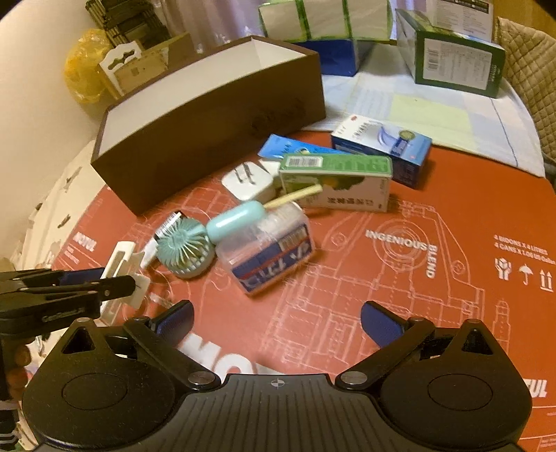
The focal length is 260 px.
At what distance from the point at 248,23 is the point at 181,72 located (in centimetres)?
133.6

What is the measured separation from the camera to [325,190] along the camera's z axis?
0.867 feet

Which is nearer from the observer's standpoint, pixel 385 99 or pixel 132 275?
pixel 132 275

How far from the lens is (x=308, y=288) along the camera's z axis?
0.244 metres

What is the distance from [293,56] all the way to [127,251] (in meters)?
0.371

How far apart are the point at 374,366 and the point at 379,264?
0.635ft

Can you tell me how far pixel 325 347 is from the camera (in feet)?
0.691

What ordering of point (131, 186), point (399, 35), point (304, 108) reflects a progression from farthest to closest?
point (399, 35) > point (304, 108) > point (131, 186)

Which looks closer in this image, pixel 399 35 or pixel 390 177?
pixel 390 177

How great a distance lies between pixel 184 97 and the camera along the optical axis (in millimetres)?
462

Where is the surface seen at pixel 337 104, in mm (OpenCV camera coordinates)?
(104, -236, 396)

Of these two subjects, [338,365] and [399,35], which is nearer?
[338,365]

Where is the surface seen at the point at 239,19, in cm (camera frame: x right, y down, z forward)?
(-24.8, -142.9, 121.1)

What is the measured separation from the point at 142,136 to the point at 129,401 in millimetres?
312

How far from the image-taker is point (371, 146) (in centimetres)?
27.6

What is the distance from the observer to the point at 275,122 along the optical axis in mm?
351

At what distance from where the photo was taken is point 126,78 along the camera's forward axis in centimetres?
101.7

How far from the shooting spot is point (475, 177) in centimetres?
26.6

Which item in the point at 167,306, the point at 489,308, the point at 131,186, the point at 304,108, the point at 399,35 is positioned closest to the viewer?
the point at 489,308

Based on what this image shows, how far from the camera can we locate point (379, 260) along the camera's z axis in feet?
0.795

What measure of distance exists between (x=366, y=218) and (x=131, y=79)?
1.424 metres

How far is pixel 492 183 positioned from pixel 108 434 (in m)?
0.408

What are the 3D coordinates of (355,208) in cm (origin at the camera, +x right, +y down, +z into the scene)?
(8.6, -3.6, 27.6)
